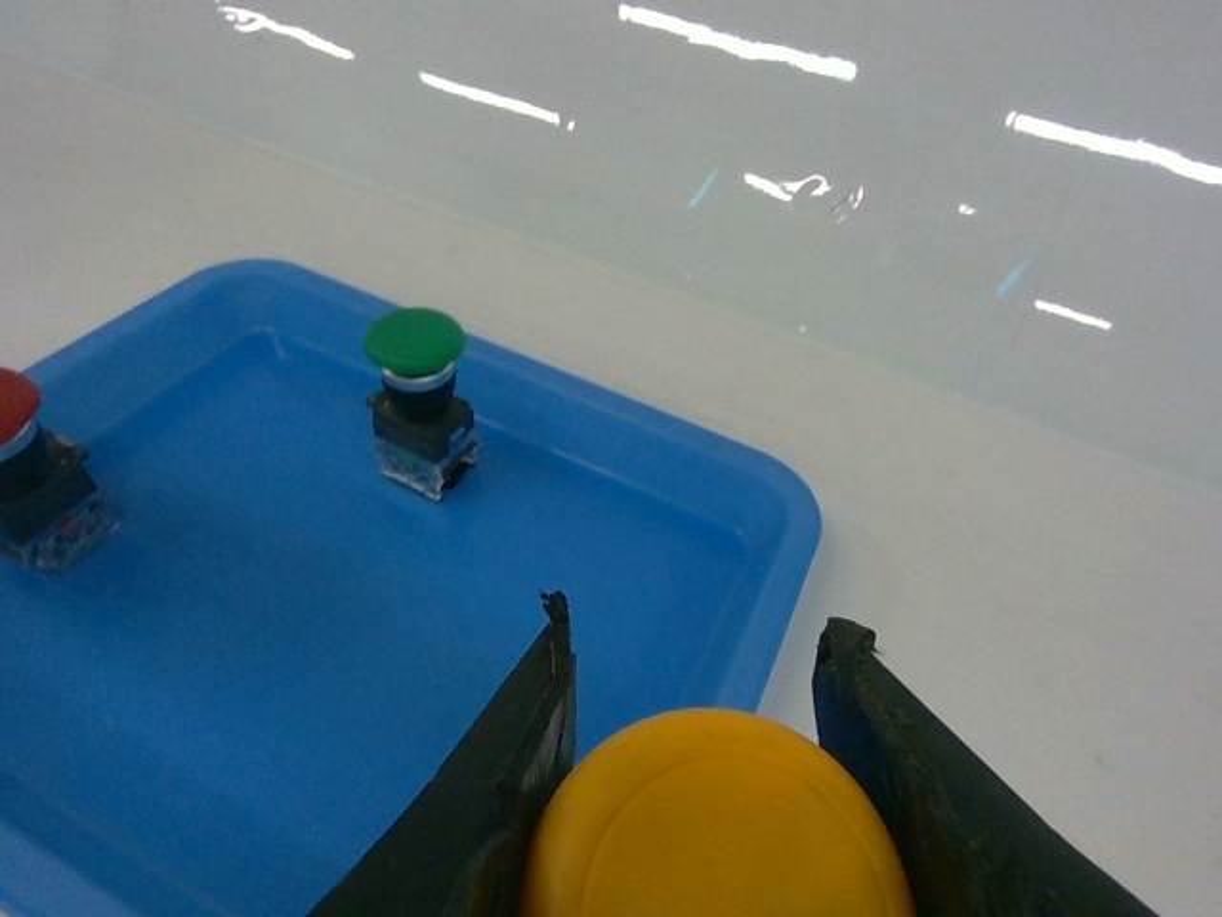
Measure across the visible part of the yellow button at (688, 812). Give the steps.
Physical size ≈ 3.1 cm
Edges: (547, 812), (877, 812)
Size in pixels = 877 − 547 = 330 px
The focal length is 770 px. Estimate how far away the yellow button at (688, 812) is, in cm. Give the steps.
Depth = focal length × physical size / size in pixels = 770 × 3.1 / 330 = 7.2 cm
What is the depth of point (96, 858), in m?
0.222
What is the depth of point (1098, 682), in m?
0.314
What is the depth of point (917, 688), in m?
0.301
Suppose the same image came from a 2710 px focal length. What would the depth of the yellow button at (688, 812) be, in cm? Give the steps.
Depth = focal length × physical size / size in pixels = 2710 × 3.1 / 330 = 25.5 cm
